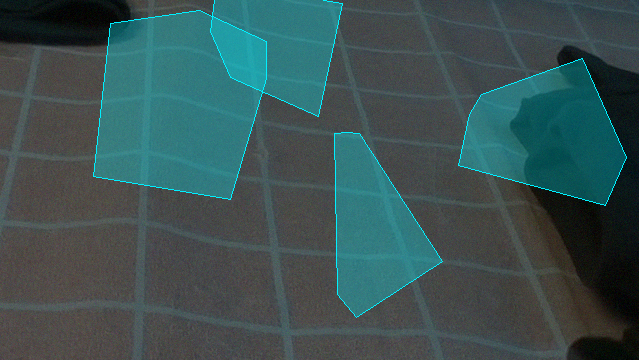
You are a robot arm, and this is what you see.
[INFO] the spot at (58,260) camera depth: 31.8 cm
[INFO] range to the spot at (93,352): 29.1 cm
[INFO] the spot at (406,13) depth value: 52.0 cm
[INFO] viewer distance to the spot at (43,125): 37.2 cm
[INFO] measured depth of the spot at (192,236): 34.2 cm
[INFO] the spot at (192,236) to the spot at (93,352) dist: 6.4 cm
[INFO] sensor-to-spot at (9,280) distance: 30.6 cm
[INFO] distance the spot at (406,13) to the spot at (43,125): 22.0 cm
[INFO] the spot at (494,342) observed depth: 33.4 cm
